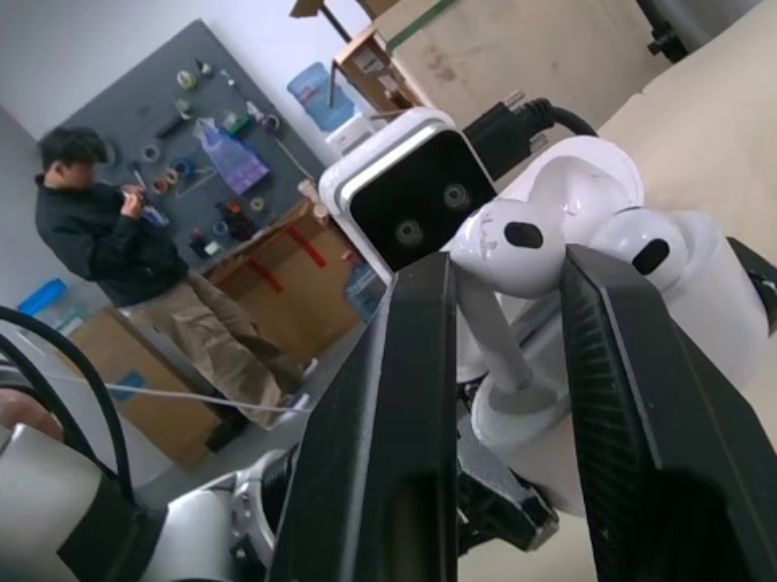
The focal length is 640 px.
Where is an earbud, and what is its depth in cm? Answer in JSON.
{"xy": [508, 245], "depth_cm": 9.5}
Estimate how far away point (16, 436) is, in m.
0.27
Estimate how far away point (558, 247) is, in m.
0.10
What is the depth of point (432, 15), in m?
1.04
